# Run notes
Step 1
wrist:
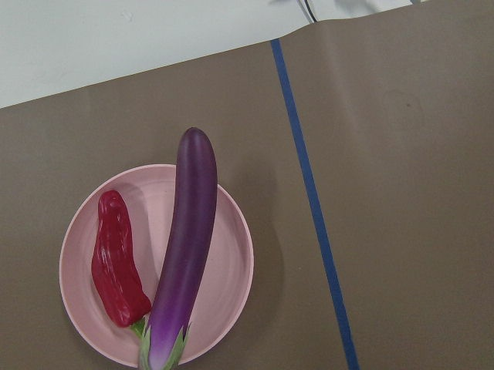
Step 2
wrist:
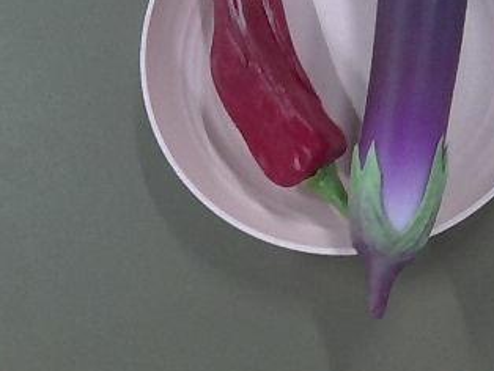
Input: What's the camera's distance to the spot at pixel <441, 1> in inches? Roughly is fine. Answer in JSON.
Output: {"value_in": 12}
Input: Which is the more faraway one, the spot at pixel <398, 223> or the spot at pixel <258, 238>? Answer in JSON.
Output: {"value": "spot at pixel <258, 238>"}
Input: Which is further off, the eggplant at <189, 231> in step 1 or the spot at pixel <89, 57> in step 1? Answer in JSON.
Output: {"value": "spot at pixel <89, 57> in step 1"}
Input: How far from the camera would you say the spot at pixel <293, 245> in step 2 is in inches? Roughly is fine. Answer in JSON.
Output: {"value_in": 13}
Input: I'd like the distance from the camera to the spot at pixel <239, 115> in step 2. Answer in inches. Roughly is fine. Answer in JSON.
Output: {"value_in": 13}
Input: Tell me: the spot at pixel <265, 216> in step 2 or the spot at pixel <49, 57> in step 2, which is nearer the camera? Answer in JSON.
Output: {"value": "spot at pixel <265, 216> in step 2"}
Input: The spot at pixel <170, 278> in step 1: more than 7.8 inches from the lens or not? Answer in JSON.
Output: {"value": true}
